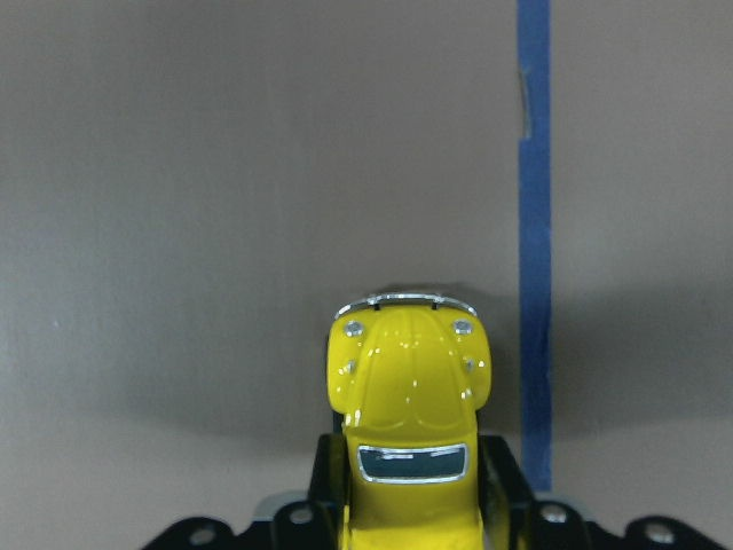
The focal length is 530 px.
<question>distance from camera to the spot at pixel <711, 64>?</question>
<answer>around 16.1cm</answer>
<question>Distance of the spot at pixel <182, 345> from camera < 7.6cm?</question>
<answer>no</answer>
<question>depth from camera for the spot at pixel <36, 320></question>
<answer>around 16.7cm</answer>
